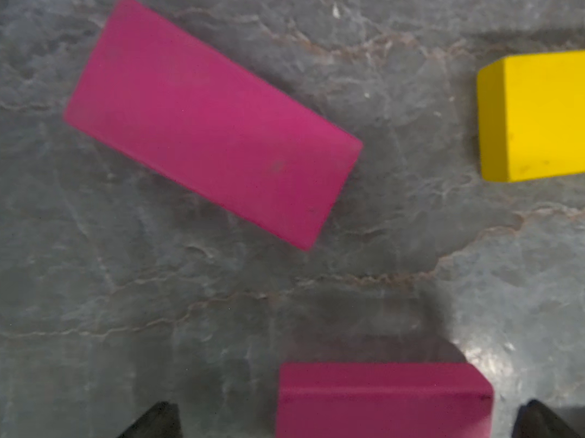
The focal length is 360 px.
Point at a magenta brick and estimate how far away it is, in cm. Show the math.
Pixel: (382, 430)
Opposite edges: (275, 430), (490, 430)
Size in pixels = 490 - 275 = 215 px
Physical size: about 5.9 cm
Depth = focal length * physical size / size in pixels = 360 * 5.9 / 215 = 9.9 cm
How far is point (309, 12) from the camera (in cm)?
9.7
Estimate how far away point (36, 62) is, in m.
0.09
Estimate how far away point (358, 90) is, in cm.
10.1
